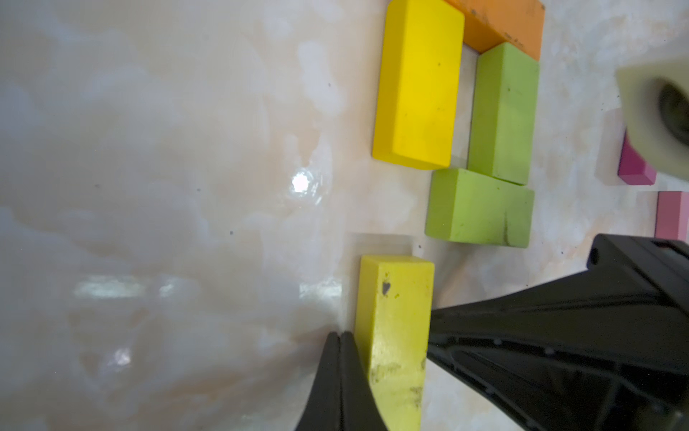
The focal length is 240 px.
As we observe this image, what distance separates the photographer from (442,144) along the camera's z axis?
0.099m

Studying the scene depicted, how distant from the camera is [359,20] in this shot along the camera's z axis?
96 millimetres

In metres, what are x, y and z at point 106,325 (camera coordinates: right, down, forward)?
(-0.067, 0.031, 0.068)

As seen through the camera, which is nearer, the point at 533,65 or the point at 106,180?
the point at 106,180

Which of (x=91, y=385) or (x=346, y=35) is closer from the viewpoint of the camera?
(x=91, y=385)

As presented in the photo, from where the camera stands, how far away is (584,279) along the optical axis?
96 millimetres

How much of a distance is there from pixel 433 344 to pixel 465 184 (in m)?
0.068

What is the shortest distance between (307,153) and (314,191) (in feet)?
0.044

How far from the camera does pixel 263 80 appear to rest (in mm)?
82

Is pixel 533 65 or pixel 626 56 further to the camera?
pixel 626 56

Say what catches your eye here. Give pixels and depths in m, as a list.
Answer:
- orange block (504, 23): 0.112 m
- green block (501, 112): 0.115 m
- yellow block (417, 82): 0.092 m

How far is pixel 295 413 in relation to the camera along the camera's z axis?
94 millimetres

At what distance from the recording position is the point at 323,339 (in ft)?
0.319

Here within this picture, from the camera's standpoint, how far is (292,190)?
0.289 feet

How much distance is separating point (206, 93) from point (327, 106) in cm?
4.0

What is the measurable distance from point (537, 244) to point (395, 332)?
0.131m

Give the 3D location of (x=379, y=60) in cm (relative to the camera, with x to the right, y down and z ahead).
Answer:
(1.6, -5.8, 10.0)

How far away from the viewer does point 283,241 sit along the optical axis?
0.289ft
